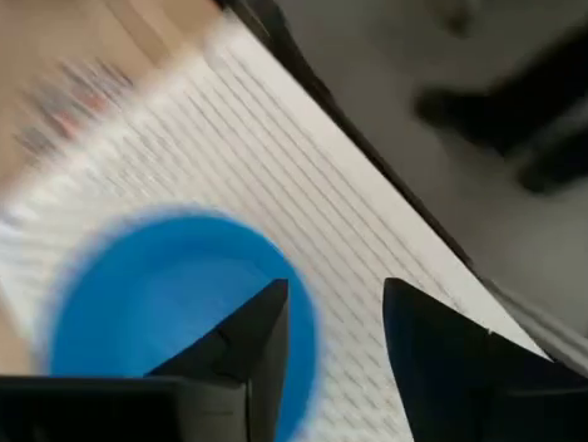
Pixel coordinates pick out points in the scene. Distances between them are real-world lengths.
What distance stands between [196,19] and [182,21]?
16 mm

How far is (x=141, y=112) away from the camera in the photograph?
0.269m

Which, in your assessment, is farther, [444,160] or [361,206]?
[444,160]

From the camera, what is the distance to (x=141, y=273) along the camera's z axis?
0.210 metres

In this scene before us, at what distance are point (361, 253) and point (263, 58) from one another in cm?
14.5

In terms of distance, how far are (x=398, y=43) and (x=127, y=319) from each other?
4.152ft

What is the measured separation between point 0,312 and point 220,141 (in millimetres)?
319

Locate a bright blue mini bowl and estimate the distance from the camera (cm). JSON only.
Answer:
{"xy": [164, 304], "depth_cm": 21.4}

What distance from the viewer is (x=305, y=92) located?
26.8 centimetres

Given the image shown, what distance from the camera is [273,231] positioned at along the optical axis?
0.814 feet

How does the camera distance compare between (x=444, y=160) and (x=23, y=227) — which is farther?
(x=444, y=160)

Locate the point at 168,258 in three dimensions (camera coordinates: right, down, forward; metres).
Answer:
(-0.066, 0.020, 0.213)

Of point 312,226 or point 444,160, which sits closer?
point 312,226

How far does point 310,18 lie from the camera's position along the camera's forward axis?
1.299m

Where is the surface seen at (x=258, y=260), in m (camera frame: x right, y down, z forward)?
(-0.019, 0.021, 0.215)

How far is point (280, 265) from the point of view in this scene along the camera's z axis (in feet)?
0.695

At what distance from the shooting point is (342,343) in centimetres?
23.1

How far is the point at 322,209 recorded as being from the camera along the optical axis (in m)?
0.250
